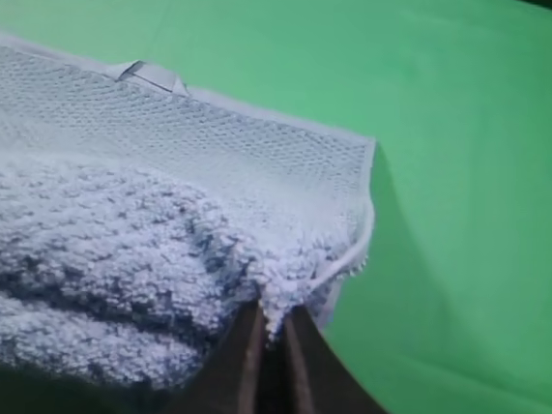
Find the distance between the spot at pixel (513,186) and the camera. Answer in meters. approx. 0.40 m
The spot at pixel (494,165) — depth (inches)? approx. 16 in
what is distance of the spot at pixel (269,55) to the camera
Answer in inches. approx. 17 in
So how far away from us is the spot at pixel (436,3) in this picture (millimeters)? approx. 457 mm
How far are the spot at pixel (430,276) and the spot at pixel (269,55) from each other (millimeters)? approx. 238 mm
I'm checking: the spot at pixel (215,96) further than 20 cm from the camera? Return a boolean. true
